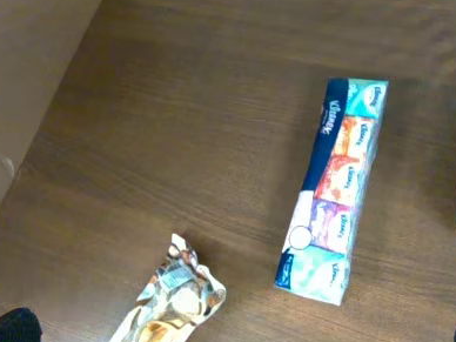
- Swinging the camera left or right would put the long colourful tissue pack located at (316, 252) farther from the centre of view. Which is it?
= left
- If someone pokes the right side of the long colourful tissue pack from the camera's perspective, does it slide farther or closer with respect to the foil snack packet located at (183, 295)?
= closer
